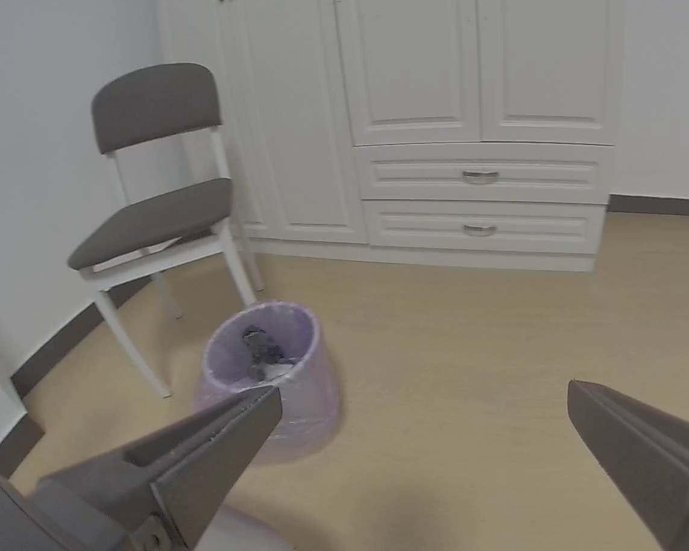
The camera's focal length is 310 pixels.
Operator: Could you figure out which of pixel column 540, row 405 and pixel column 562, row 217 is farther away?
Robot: pixel column 562, row 217
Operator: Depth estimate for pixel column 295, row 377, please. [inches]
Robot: 20.4
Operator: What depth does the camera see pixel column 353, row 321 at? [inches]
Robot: 37.4
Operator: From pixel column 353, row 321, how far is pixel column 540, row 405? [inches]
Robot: 22.0
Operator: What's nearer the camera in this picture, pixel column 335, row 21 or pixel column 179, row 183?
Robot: pixel column 335, row 21
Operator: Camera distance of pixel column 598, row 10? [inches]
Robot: 17.0
